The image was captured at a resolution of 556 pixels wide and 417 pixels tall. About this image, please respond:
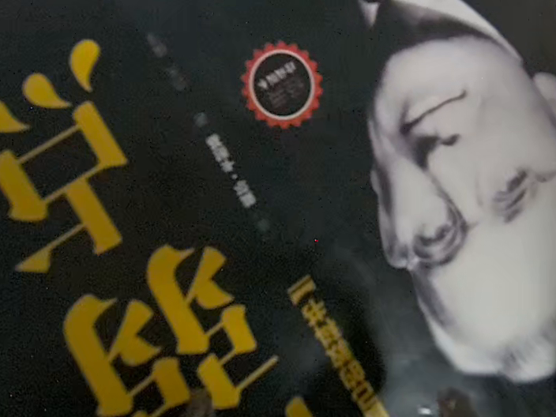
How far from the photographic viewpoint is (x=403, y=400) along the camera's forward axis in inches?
4.52

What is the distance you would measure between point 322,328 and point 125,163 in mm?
49

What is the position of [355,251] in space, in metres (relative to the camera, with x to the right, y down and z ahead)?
(0.016, 0.008, 0.111)

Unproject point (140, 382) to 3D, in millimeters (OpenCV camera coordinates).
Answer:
(-24, 28, 104)

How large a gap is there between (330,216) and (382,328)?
0.080ft

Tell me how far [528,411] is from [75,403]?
9.3 centimetres

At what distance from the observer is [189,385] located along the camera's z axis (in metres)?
0.106

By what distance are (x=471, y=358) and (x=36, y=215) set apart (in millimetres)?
91

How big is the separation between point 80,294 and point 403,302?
2.46 inches

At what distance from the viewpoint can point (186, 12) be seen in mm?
101

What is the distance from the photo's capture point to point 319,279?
110 millimetres

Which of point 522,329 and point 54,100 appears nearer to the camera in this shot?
point 54,100

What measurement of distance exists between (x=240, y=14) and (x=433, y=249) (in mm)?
62

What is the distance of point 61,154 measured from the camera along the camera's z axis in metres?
0.098

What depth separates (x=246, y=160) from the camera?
105 mm

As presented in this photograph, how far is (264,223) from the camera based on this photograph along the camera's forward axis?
10.7 centimetres

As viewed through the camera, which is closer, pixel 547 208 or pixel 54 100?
pixel 54 100

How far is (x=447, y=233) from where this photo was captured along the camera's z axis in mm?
115

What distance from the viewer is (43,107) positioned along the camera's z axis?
97mm

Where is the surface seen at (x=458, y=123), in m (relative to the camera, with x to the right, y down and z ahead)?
(0.041, -0.018, 0.115)
